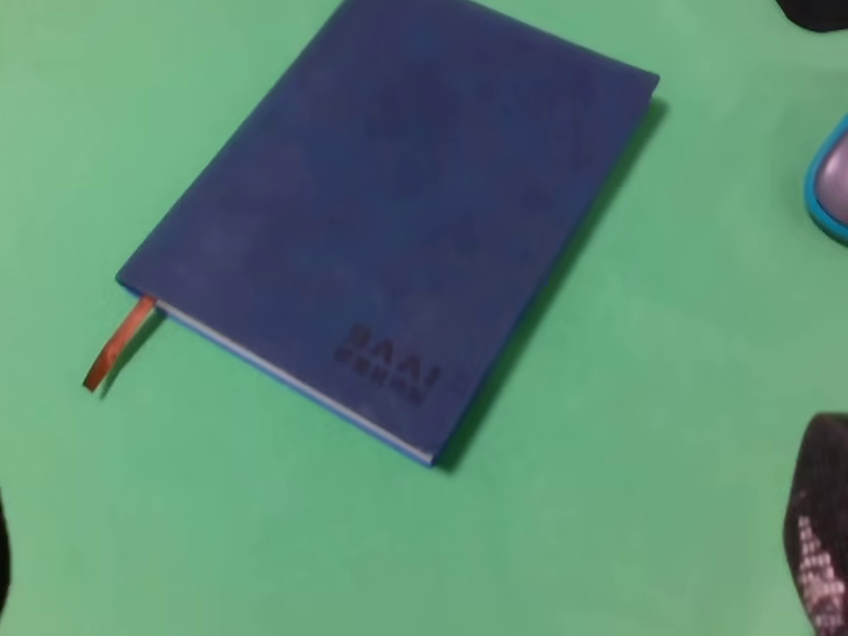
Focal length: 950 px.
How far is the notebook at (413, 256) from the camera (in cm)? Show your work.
Physical size ≈ 15.2 cm
Endpoints: (225, 145), (519, 319)
Size in the image = √((519 - 225)² + (319 - 145)²) = 342 px
Depth = focal length · physical size / size in the image = 950 · 15.2 / 342 = 42.2 cm
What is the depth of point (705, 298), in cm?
40.0
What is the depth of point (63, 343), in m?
0.393
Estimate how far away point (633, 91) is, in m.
0.435
